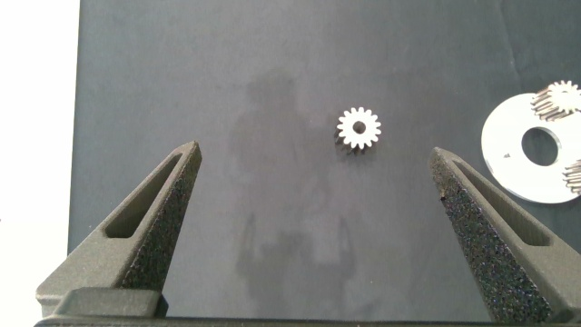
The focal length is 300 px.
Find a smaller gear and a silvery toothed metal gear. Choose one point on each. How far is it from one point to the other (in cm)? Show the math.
Smaller gear: at (556, 103), depth ≈ 34.2 cm
Silvery toothed metal gear: at (358, 132), depth ≈ 35.6 cm
Gap in the image plane ≈ 23.1 cm
Depth gap = 35.6 − 34.2 = 1.4 cm
Distance = √(gap in the image plane² + depth gap²) = √(23.1² + 1.4²) = 23.1 cm
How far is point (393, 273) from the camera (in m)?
0.338
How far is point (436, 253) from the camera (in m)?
0.341
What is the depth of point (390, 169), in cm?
36.1
